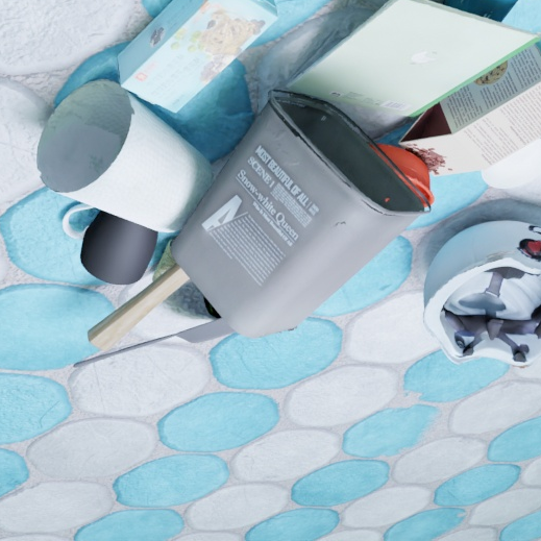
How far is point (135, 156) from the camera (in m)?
1.010
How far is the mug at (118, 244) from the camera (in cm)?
118.9
